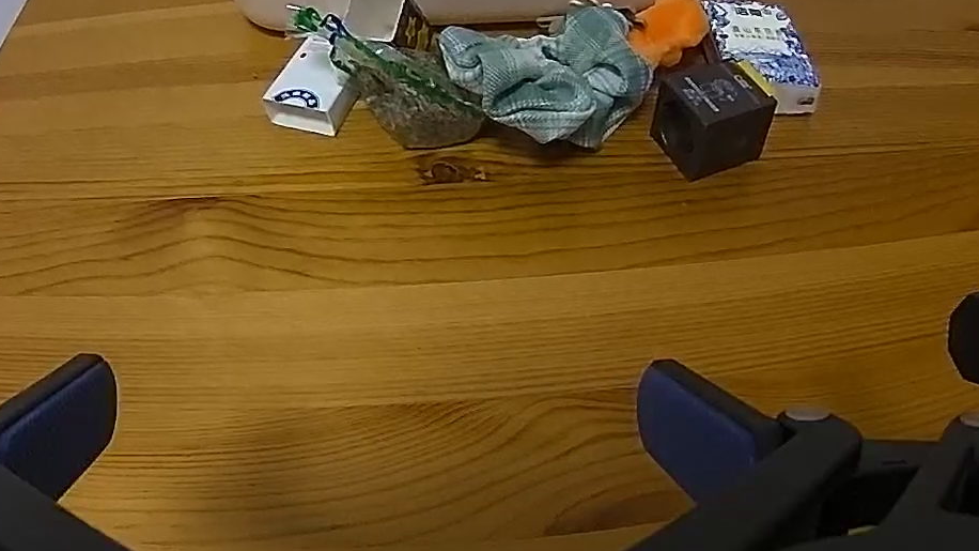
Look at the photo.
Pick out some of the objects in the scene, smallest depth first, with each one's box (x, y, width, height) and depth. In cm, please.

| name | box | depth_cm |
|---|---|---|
| black small box | [651, 61, 126, 120] | 28.3 |
| green cloth | [439, 6, 213, 143] | 28.5 |
| white small box | [263, 35, 93, 101] | 33.1 |
| blue and white box | [702, 0, 119, 114] | 33.2 |

